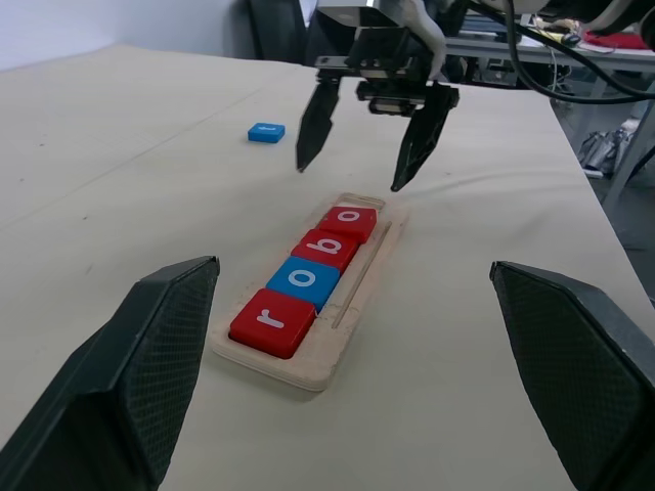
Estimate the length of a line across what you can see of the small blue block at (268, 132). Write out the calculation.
Real size ≈ 3.6 cm
Edge pixels: (249, 131), (284, 134)
Size in the image = √((284 - 249)² + (134 - 131)²) = 35 px
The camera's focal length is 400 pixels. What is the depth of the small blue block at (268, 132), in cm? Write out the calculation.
Depth = focal length × real size / size in the image = 400 × 3.6 / 35 = 41.1 cm
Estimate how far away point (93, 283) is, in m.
0.22
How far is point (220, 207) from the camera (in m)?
0.30
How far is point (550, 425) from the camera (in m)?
0.08
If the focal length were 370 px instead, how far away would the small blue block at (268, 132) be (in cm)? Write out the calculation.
Depth = focal length × real size / size in the image = 370 × 3.6 / 35 = 38.1 cm
